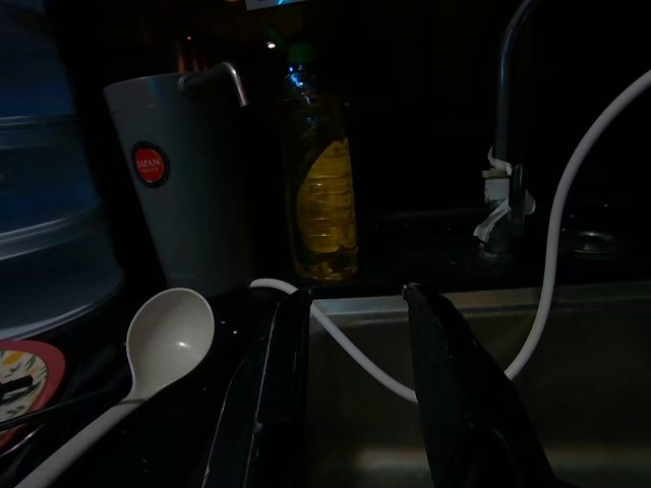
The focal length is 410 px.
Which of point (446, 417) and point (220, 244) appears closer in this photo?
point (446, 417)

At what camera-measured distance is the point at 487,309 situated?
0.427 meters

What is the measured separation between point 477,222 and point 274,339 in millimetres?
461

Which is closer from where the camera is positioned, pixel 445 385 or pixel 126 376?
pixel 445 385

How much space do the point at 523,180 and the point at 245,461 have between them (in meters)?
0.394

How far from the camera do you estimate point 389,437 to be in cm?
45.1

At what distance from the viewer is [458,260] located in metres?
0.478

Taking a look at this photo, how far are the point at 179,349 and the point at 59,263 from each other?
20.8 cm

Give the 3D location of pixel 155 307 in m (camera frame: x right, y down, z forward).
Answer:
(-0.143, 0.060, 0.335)

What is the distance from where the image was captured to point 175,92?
0.386m

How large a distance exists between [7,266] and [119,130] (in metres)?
0.174

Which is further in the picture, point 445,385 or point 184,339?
point 184,339

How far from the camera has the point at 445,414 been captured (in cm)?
7.3

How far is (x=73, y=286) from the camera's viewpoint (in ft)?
1.462

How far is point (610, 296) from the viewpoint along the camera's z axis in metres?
0.408

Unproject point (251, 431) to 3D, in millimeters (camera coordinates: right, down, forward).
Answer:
(-12, 30, 63)

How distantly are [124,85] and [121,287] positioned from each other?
228 millimetres

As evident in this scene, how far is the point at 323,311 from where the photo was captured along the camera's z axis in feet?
1.472

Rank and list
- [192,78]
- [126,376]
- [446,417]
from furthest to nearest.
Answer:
[192,78] > [126,376] > [446,417]

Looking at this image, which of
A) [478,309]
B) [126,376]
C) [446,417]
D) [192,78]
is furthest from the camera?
[478,309]

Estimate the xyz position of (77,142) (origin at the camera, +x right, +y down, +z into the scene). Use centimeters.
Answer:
(-26.9, -9.8, 43.7)

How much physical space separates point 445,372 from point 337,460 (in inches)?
17.01

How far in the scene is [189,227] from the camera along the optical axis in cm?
42.6
